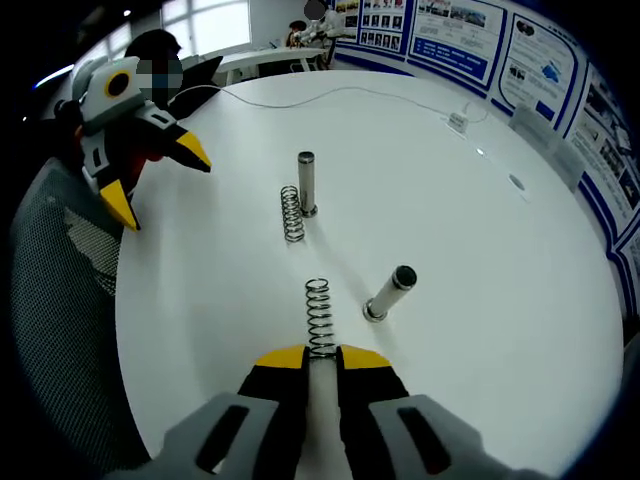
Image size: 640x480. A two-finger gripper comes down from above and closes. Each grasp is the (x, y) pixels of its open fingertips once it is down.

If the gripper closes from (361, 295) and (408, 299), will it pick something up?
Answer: Yes

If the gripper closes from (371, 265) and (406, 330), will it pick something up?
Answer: Yes

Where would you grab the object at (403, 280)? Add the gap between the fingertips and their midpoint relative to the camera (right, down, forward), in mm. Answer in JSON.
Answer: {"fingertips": [[383, 272], [393, 326]], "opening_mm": 33, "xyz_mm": [37, 30, 115]}

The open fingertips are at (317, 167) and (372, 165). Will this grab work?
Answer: No

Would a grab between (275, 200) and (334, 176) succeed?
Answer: Yes

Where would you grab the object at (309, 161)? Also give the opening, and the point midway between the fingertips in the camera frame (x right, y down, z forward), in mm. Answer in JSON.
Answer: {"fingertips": [[289, 176], [326, 202]], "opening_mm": 43, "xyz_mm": [-14, -46, 160]}

